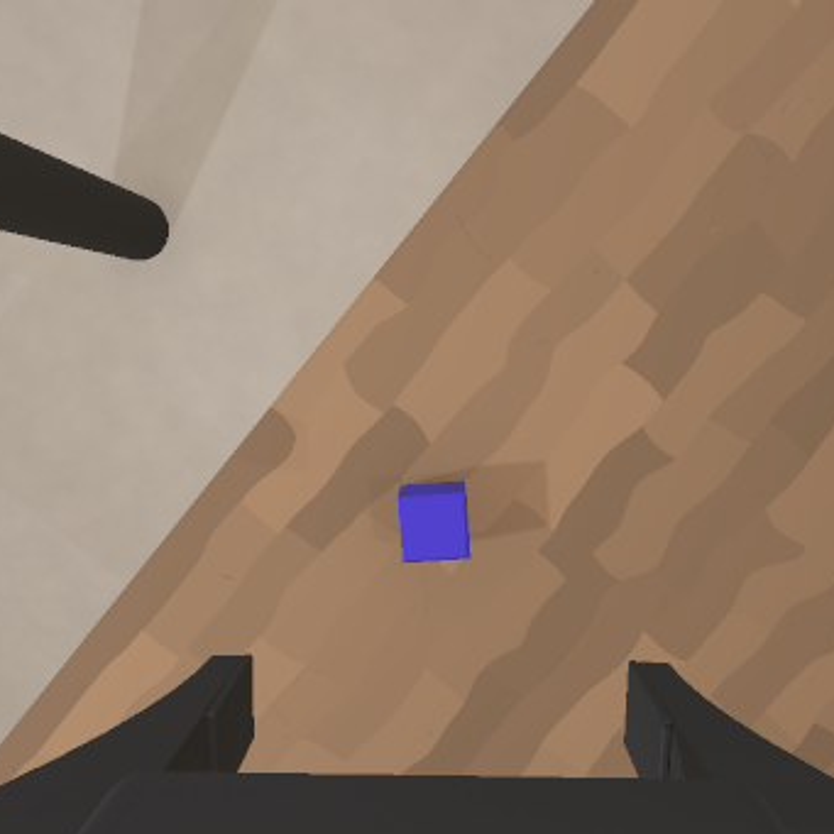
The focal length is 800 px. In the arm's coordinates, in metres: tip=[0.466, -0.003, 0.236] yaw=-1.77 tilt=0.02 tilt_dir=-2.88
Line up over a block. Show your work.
Block: pixel (434, 522)
Going straight down, the gripper lands at: (440, 521)
Error right in the picture ≈ -0.003 m
Error up in the picture ≈ -0.001 m
Picture right, in the arm's axes = (cos(yaw), sin(yaw)) = (cos(-1.77), sin(-1.77)) = (-0.198, -0.980)
Picture up, in the arm's axes = (-sin(yaw), cos(yaw)) = (0.980, -0.198)
Move = error right × picture right + error up × picture up = -0.003 × (-0.198, -0.980) + (-0.001) × (0.980, -0.198) = (0.000, 0.003) m
Goal = tip + move = (0.466, -0.003) + (0.000, 0.003) = (0.466, 0.000) m
Distance to move = √(0.000² + 0.003²) = 0.003 m
Lined up before moving (within 0.02 m)? 0.003 < 0.02, so yes
